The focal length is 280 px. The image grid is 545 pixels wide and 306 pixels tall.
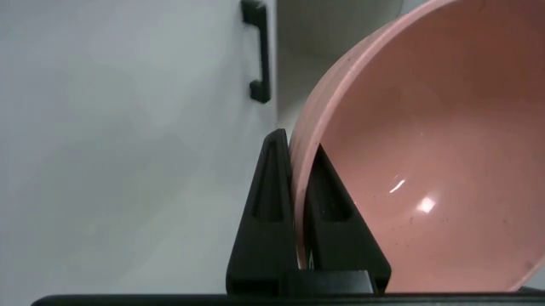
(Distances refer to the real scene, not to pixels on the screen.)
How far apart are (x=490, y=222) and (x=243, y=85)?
24.0cm

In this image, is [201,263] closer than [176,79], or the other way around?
[176,79]

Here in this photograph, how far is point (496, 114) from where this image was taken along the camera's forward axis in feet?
0.46

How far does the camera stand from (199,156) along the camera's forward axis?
303mm

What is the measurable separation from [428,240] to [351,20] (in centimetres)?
58.0

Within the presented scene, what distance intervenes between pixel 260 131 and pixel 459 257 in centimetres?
25.9

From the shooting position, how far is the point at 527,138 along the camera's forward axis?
138mm

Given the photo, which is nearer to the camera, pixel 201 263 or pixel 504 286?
pixel 504 286

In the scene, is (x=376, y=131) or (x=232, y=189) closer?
(x=376, y=131)

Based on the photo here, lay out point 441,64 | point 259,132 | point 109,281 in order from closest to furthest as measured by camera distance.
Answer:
point 441,64, point 109,281, point 259,132

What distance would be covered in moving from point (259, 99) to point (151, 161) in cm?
13.2

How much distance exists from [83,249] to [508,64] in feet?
1.08

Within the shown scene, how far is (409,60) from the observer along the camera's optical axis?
0.12m

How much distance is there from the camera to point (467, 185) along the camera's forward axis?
154 millimetres

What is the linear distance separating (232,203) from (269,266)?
0.33 meters

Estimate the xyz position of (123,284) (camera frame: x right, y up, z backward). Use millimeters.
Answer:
(-165, -143, -309)

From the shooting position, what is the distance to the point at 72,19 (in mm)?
167

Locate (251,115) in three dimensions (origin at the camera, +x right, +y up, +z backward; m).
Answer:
(-0.024, 0.050, -0.335)

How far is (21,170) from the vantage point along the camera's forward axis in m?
0.18

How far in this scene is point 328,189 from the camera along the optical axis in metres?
0.09

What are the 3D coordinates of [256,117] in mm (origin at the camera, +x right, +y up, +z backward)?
(-18, 48, -343)

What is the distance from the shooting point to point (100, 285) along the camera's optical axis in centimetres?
28.5

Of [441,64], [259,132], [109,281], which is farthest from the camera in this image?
[259,132]
